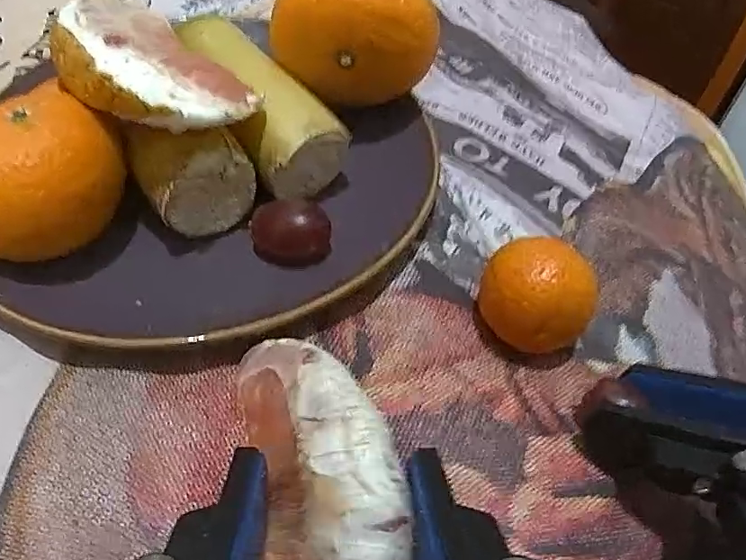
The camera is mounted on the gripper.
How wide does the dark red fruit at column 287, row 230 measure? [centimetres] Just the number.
2.6
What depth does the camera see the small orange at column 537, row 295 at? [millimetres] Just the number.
153
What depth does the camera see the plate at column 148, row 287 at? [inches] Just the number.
6.6
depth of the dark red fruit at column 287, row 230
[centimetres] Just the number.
17.1
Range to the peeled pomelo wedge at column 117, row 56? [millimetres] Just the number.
145
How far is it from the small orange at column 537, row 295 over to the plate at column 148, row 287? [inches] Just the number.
4.7
